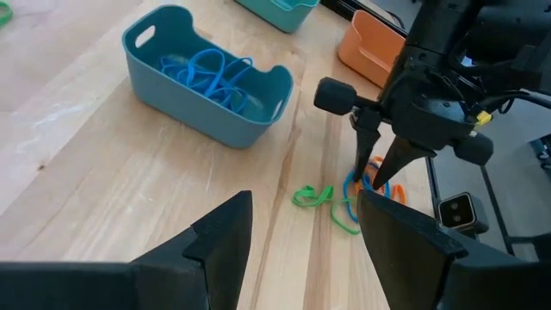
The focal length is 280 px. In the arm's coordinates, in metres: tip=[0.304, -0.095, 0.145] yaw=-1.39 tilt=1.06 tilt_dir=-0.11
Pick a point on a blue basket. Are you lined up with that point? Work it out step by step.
Blue basket: pixel (234, 128)
Spot straight below the gripper: (203, 285)
Error right in the picture ≈ -0.002 m
Error up in the picture ≈ 0.128 m
Picture right, in the arm's axes = (cos(yaw), sin(yaw)) = (cos(-1.39), sin(-1.39)) = (0.180, -0.984)
Picture up, in the arm's axes = (-sin(yaw), cos(yaw)) = (0.984, 0.180)
Move = error right × picture right + error up × picture up = -0.002 × (0.180, -0.984) + 0.128 × (0.984, 0.180) = (0.126, 0.025) m
Target = tip + move = (0.304, -0.095) + (0.126, 0.025) = (0.430, -0.070) m
Distance to move = √(0.126² + 0.025²) = 0.128 m
Lined up (within 0.02 m)? 0.128 ≥ 0.02, so no
